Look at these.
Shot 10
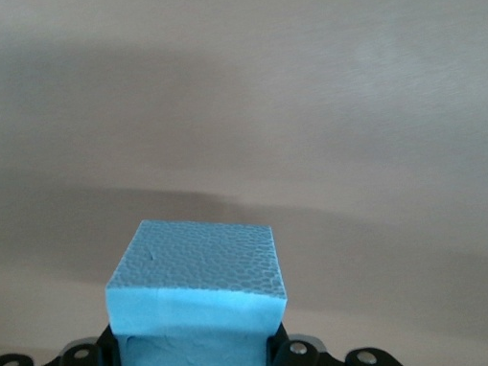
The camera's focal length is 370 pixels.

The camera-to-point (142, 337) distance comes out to 12 cm.
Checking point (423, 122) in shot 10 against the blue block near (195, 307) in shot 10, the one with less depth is the blue block near (195, 307) in shot 10.
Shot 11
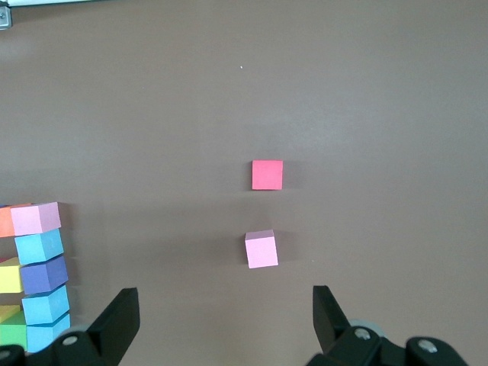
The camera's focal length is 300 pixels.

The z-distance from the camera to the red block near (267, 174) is 59 cm.
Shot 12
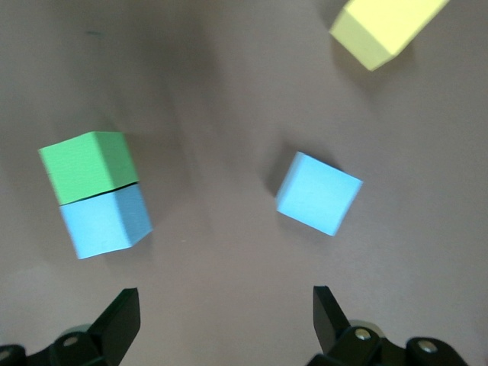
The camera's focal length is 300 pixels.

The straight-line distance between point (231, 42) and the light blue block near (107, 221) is 23 cm.
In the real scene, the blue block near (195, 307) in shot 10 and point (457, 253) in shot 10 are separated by 20 cm, point to point.
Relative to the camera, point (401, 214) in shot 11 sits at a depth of 64 cm.
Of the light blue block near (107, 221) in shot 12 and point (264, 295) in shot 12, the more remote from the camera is point (264, 295) in shot 12.
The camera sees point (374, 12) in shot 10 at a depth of 20 cm.
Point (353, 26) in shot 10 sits 20 cm from the camera.
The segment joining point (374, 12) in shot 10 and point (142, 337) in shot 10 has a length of 19 cm.
